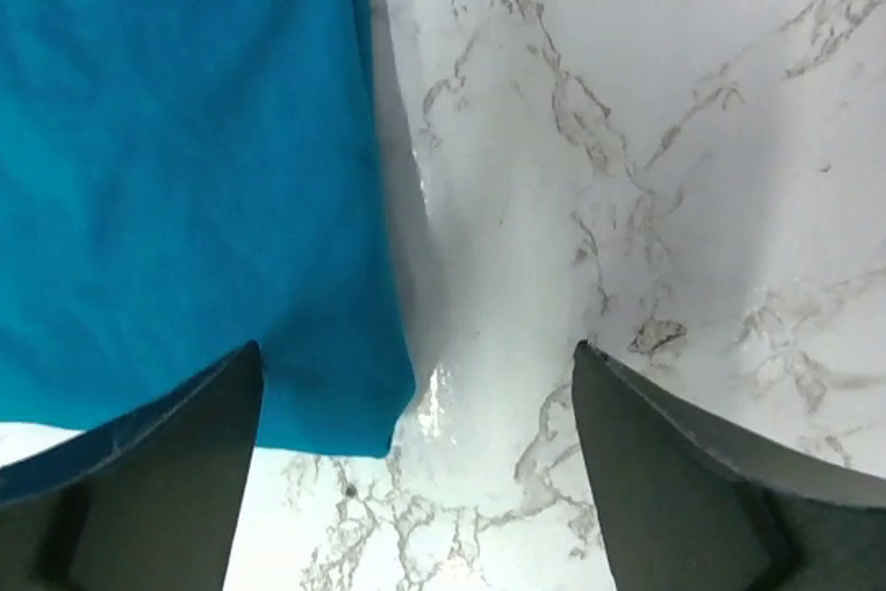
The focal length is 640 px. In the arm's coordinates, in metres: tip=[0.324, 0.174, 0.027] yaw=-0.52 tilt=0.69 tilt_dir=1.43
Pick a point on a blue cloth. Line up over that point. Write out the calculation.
Blue cloth: pixel (144, 193)
Spot straight below the gripper: (435, 340)
Gap right in the image ≈ -0.070 m
Gap up in the image ≈ 0.037 m
Image right, in the arm's axes = (cos(yaw), sin(yaw)) = (cos(-0.52), sin(-0.52)) = (0.868, -0.497)
Image up, in the arm's axes = (-sin(yaw), cos(yaw)) = (0.497, 0.868)
Move = gap right × image right + gap up × image up = -0.070 × (0.868, -0.497) + 0.037 × (0.497, 0.868) = (-0.042, 0.067) m
New position = tip + move = (0.324, 0.174) + (-0.042, 0.067) = (0.282, 0.241) m
Distance to move = √((-0.042)² + 0.067²) = 0.079 m
Lined up to begin with (within 0.02 m)? 0.079 ≥ 0.02, so no
